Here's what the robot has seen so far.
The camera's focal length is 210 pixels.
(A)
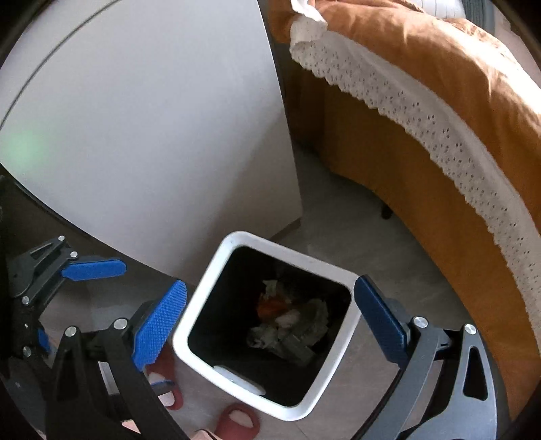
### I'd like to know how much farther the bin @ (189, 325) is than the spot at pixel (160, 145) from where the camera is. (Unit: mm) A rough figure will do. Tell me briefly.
By about 44 mm.

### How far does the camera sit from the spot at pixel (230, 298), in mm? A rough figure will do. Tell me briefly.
Roughly 338 mm from the viewpoint.

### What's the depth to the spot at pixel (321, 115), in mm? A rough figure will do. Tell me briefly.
The spot at pixel (321, 115) sits about 447 mm away.

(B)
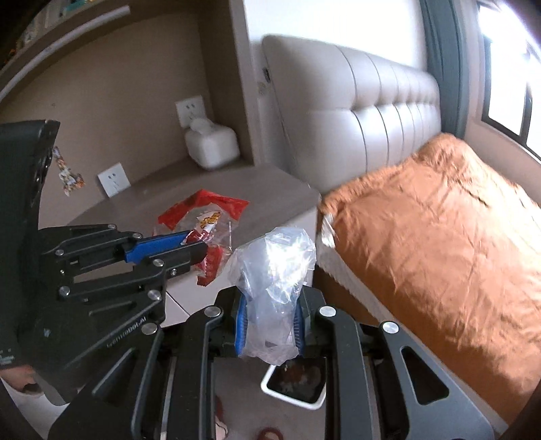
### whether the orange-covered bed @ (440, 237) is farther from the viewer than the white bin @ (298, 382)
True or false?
false

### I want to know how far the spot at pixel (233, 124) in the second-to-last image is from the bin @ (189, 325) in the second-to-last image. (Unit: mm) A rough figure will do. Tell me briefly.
It's about 271 mm.

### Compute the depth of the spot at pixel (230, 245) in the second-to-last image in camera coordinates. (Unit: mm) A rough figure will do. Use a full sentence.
The spot at pixel (230, 245) in the second-to-last image sits about 289 mm away.

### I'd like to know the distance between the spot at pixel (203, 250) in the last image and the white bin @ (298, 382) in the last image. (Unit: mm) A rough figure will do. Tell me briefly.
approx 860 mm

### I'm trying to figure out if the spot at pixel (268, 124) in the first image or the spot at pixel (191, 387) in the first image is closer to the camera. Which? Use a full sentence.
The spot at pixel (268, 124) in the first image is closer.

